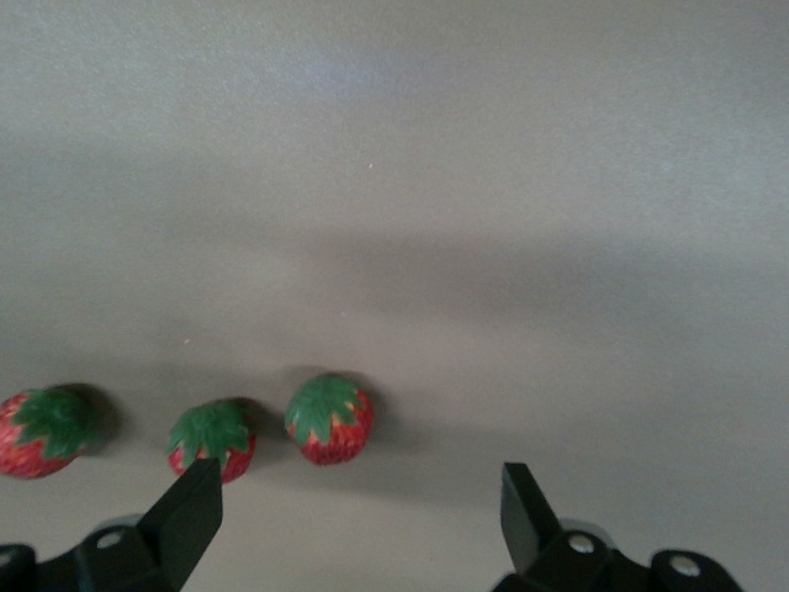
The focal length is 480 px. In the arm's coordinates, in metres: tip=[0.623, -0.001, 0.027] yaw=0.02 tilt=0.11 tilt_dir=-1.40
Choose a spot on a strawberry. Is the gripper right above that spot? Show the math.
Strawberry: at (329, 413)
Spot straight below the gripper: (367, 449)
Offset right in the picture: about -0.013 m
Offset up in the picture: about 0.017 m
Picture right, in the arm's axes = (cos(yaw), sin(yaw)) = (cos(0.02), sin(0.02)) = (1.000, 0.020)
Picture up, in the arm's axes = (-sin(yaw), cos(yaw)) = (-0.020, 1.000)
Move = offset right * picture right + offset up * picture up = -0.013 * (1.000, 0.020) + 0.017 * (-0.020, 1.000) = (-0.013, 0.017) m
New position = tip + move = (0.623, -0.001) + (-0.013, 0.017) = (0.610, 0.016) m
Length of the move = sqrt((-0.013)^2 + 0.017^2) = 0.021 m
Lined up (within 0.02 m)? 0.021 >= 0.02, so no
